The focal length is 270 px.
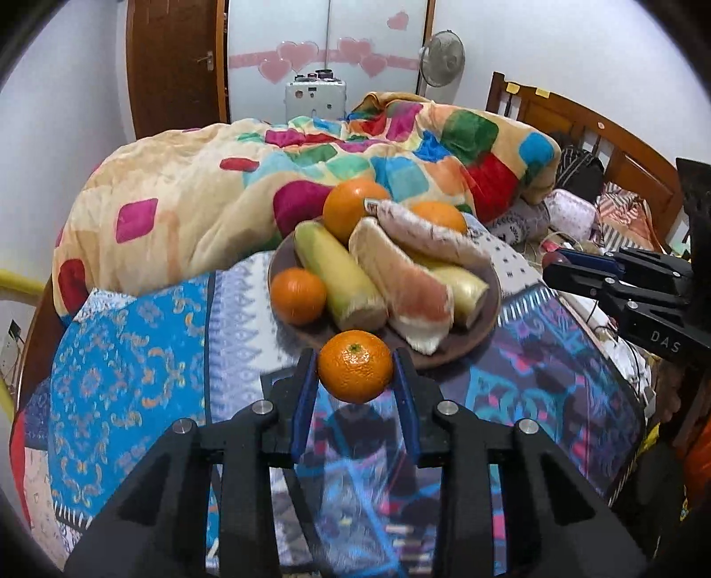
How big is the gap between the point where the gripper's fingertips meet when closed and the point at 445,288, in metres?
0.06

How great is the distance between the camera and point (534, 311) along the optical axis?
21.6 centimetres

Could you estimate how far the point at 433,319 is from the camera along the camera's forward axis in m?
0.16

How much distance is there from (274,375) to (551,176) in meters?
0.78

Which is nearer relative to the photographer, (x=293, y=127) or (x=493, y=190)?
(x=493, y=190)

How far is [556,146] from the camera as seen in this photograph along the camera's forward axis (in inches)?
17.85

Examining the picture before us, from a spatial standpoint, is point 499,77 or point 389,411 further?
point 499,77

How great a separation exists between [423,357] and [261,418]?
115 millimetres

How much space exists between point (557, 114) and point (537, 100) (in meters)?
0.14

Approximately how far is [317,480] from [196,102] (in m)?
2.64

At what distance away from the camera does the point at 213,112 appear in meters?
1.77

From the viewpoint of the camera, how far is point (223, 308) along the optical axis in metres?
0.20

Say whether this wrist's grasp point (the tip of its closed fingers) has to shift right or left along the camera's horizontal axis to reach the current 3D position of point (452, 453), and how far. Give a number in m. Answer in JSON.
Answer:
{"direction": "right", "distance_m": 0.025}

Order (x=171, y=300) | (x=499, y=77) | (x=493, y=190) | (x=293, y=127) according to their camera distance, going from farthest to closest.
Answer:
(x=499, y=77) > (x=293, y=127) > (x=493, y=190) > (x=171, y=300)

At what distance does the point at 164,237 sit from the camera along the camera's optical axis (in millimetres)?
346

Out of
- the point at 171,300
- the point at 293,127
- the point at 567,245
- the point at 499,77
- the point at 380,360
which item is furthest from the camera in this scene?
the point at 499,77

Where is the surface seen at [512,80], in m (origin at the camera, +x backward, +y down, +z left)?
(-1.017, -1.158, -0.880)

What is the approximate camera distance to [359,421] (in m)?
0.15

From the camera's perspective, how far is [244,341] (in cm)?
18.4

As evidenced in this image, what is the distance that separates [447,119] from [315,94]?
1060 millimetres

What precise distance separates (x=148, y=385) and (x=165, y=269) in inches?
9.97

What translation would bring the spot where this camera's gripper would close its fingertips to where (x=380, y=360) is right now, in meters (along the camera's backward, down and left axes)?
(0.023, -0.005, -0.010)

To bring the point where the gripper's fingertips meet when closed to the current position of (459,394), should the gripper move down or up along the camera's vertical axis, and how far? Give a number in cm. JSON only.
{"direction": "down", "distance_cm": 3.6}

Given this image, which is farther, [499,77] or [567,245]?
[499,77]

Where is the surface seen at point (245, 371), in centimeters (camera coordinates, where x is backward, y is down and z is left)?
(-16.7, 5.7, 7.4)

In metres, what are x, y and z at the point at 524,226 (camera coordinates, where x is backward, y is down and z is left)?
(-0.599, -0.153, -0.433)

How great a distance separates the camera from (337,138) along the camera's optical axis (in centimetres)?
81.6
